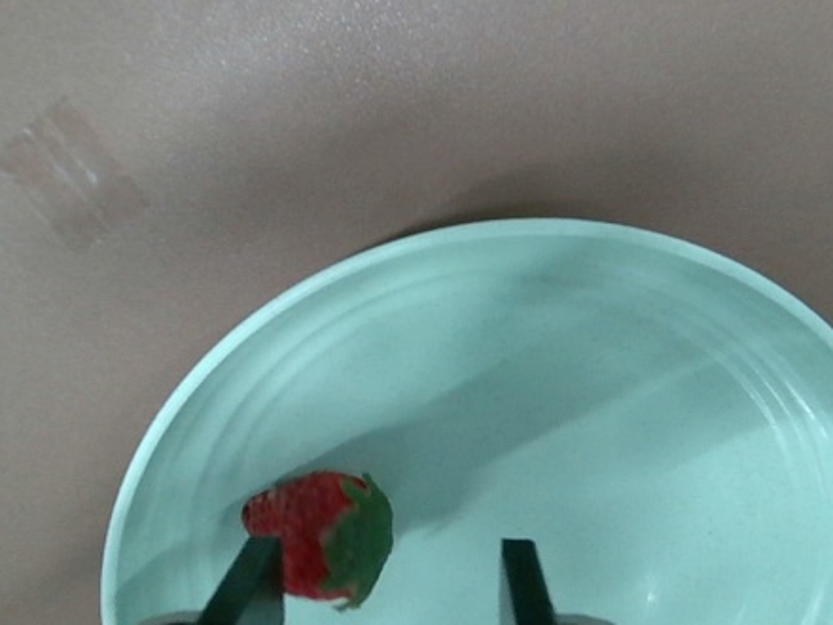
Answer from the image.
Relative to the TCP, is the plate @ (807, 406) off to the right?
yes
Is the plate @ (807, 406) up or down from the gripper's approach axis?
up
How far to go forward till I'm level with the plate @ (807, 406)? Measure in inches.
0.6 inches
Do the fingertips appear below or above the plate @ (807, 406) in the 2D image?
below
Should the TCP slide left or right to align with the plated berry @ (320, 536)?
left
